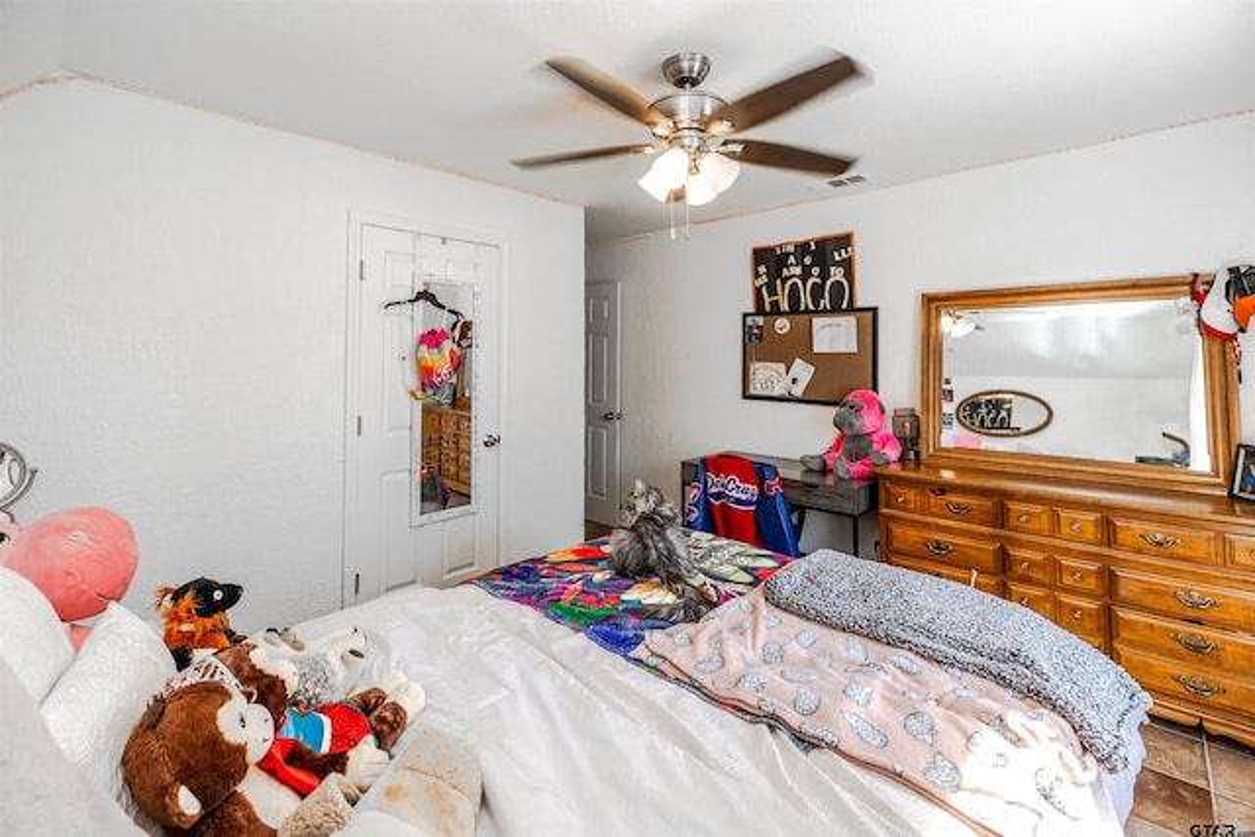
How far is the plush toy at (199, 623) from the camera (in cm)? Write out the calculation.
Opposite edges: (188, 580), (188, 665)
Physical size ≈ 21.5 cm
Size in the image = 665 - 580 = 85 px
Focal length ≈ 600 px
Distance from the camera = focal length · physical size / size in the image = 600 · 21.5 / 85 = 151.8 cm
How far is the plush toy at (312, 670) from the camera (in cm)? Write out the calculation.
Opposite edges: (248, 639), (366, 638)
Physical size ≈ 27.1 cm
Size in the image = √((366 - 248)² + (639 - 638)²) = 118 px
Distance from the camera = focal length · physical size / size in the image = 600 · 27.1 / 118 = 137.8 cm
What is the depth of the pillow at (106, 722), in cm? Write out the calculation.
Opposite edges: (113, 606), (148, 824)
Physical size ≈ 32.9 cm
Size in the image = √((148 - 113)² + (824 - 606)²) = 221 px
Distance from the camera = focal length · physical size / size in the image = 600 · 32.9 / 221 = 89.3 cm
